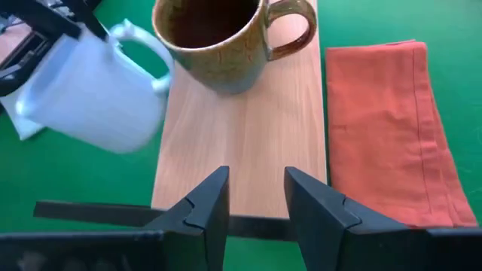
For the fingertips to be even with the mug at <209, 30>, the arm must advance 0.194m.
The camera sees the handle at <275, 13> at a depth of 0.216m.
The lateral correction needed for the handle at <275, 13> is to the right.
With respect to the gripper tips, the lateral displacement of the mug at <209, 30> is 0.045m to the left.
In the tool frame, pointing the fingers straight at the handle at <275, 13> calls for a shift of 0.020m to the right and 0.081m up.
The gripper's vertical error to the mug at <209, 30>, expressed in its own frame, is 0.070m up.
